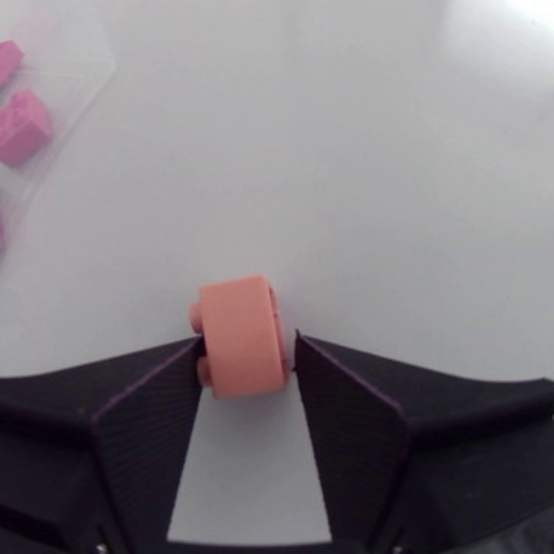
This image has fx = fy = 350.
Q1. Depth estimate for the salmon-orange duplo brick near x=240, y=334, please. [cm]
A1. I'd estimate 9.0 cm.

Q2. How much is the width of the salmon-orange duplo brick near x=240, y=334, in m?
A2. Just about 0.021 m.

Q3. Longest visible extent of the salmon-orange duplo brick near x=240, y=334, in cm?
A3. My estimate is 3.2 cm.

